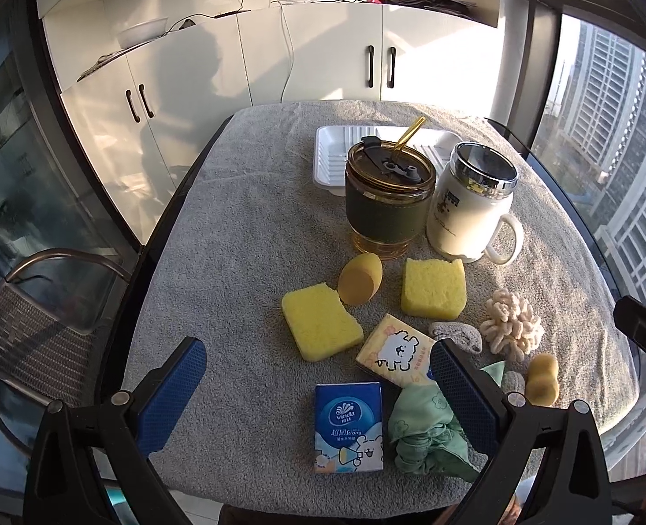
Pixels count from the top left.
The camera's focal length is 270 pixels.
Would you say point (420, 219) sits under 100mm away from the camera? No
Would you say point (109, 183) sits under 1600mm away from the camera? Yes
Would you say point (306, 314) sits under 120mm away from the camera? No
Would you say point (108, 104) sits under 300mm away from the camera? No
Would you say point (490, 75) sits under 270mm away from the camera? No
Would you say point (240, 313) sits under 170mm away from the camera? No
